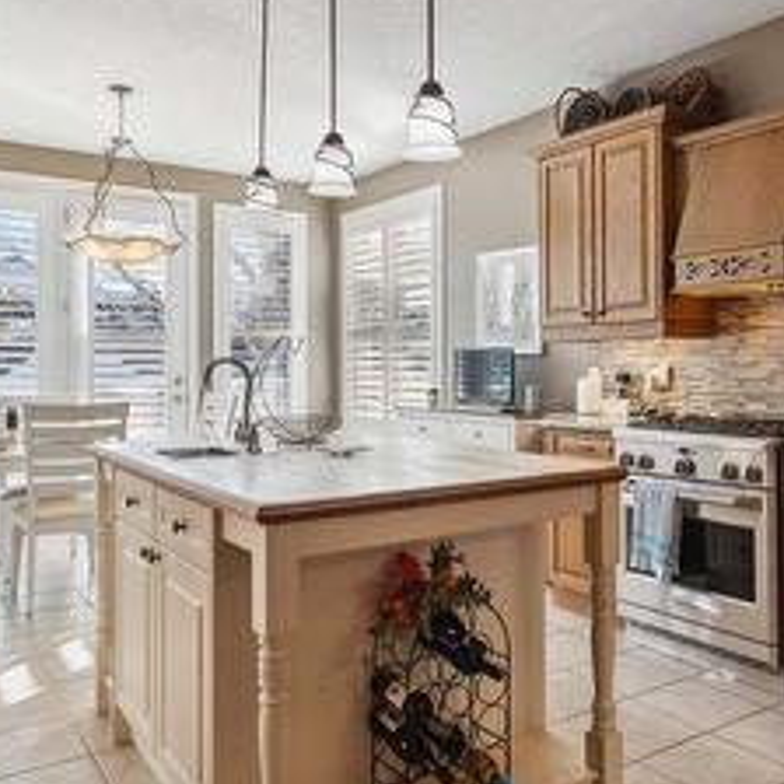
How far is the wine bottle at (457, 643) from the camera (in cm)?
201.8
